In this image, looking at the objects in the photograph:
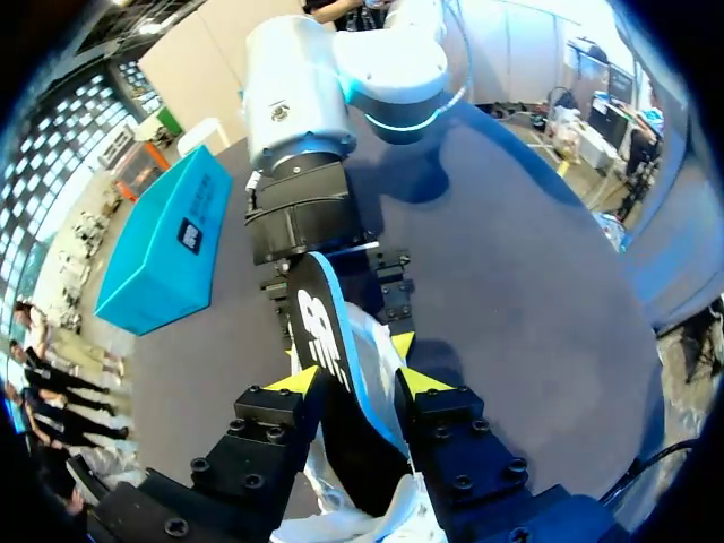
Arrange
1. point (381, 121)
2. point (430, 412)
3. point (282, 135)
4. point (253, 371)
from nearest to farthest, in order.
point (430, 412), point (282, 135), point (381, 121), point (253, 371)

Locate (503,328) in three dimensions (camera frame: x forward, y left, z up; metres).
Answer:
(0.217, -0.153, -0.055)

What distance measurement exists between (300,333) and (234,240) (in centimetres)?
33.6

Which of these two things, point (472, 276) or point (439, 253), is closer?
point (472, 276)

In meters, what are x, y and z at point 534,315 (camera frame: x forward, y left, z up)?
(0.212, -0.194, -0.042)

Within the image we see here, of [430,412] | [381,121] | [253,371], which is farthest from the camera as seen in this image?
[253,371]

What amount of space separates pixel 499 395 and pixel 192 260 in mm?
463

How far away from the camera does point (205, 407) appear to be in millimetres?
259

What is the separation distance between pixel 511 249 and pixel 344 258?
0.698 ft

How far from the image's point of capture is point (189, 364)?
0.987ft

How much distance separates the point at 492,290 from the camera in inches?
9.44

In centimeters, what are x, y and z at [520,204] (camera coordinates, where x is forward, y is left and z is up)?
(27.8, -23.3, 10.6)

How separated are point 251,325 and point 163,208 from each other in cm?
54.2

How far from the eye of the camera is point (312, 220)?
0.403 feet

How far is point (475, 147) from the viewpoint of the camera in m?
0.35

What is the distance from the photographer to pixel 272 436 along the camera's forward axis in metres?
0.06

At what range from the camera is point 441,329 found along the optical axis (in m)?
0.24

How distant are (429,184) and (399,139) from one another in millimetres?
95

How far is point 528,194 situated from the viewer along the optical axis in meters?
0.28

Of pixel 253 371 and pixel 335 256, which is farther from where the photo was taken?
pixel 253 371

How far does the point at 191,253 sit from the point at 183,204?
3.77 inches

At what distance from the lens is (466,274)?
0.844 ft

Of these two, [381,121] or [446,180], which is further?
[446,180]
